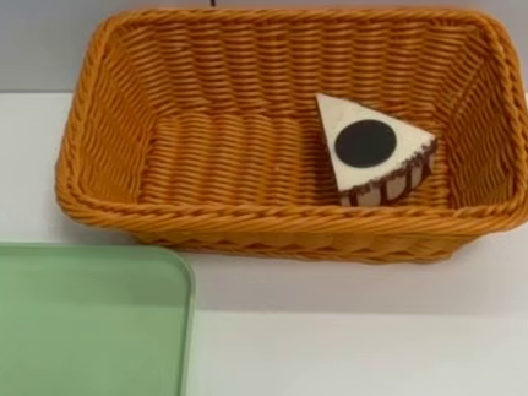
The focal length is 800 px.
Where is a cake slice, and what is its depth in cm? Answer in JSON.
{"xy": [379, 148], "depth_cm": 52.3}
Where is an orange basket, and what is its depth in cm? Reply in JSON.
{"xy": [194, 169], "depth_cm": 60.1}
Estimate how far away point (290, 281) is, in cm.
54.6
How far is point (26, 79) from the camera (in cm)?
67.0
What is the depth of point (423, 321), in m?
0.519
